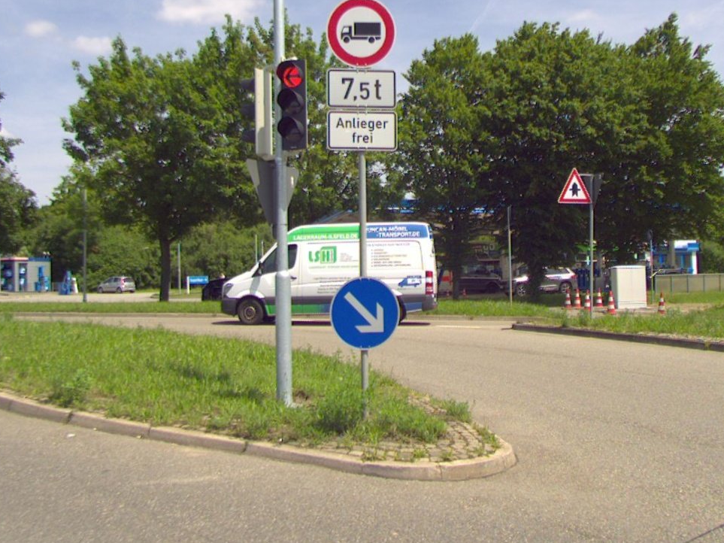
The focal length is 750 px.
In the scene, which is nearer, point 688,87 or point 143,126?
point 688,87

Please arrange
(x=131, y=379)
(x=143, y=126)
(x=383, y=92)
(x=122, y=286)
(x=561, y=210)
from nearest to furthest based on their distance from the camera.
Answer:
(x=383, y=92) < (x=131, y=379) < (x=561, y=210) < (x=143, y=126) < (x=122, y=286)

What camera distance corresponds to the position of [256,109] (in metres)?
7.50

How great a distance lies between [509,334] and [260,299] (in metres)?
7.03

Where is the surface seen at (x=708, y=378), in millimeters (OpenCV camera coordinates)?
(4426, 1314, 9542)

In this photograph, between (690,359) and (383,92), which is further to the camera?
(690,359)

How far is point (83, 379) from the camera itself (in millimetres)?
6988

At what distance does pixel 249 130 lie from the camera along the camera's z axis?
7.67 meters

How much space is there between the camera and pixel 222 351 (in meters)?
10.2

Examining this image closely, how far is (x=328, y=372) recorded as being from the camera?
28.9ft

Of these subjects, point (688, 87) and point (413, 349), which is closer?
point (413, 349)

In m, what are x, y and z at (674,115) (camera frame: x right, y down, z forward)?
(13.09, -6.29, 31.20)

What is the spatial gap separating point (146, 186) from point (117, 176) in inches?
226

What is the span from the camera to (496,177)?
30355 millimetres

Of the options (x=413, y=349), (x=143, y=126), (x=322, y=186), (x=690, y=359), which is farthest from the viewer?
(x=143, y=126)

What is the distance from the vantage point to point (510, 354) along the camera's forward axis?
481 inches

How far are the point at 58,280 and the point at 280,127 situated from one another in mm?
72378

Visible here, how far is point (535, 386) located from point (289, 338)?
343 centimetres

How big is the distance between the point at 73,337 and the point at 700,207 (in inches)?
1154

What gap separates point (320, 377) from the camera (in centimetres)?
869

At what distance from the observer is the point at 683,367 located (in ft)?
34.7

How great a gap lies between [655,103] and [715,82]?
91.4 inches

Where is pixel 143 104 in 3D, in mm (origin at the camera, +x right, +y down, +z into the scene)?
(-10957, -8088, 37392)
